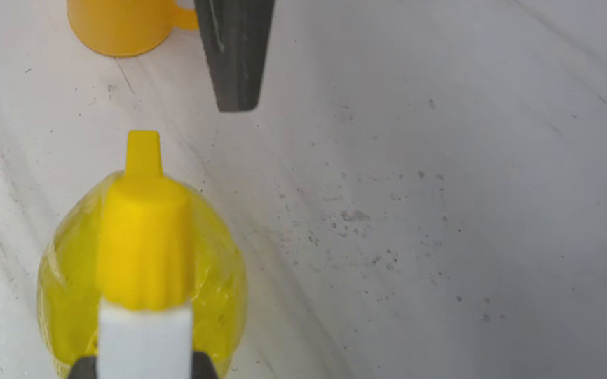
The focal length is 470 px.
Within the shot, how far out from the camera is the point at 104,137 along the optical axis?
0.335 m

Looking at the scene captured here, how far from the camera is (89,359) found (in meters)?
0.085

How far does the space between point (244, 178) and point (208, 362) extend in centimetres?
27.0

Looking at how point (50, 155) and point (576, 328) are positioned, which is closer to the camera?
point (50, 155)

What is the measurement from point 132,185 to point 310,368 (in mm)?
288

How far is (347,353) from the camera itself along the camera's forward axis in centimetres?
34.5

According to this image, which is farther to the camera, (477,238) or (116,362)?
(477,238)

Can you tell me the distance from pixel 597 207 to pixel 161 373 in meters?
0.425

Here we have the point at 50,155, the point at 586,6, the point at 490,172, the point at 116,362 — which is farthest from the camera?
the point at 586,6

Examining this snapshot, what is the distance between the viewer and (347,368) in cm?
34.2

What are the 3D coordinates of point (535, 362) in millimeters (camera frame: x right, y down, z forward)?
(133, 97, 381)

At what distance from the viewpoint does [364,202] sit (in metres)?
0.382

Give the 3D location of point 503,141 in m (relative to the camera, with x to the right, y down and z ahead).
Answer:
(0.143, -0.039, 0.432)

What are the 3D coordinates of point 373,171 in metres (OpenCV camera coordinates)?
(0.047, -0.014, 0.392)

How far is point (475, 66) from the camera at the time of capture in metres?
0.450

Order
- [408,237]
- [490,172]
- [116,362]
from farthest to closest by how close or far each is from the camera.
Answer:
1. [490,172]
2. [408,237]
3. [116,362]

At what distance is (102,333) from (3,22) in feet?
1.239

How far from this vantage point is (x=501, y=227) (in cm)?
40.7

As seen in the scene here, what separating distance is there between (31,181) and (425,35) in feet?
1.140

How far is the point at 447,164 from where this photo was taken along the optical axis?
0.412 metres

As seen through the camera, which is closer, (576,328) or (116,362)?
(116,362)

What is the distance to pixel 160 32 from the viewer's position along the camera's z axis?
356 mm

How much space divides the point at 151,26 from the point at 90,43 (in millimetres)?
55
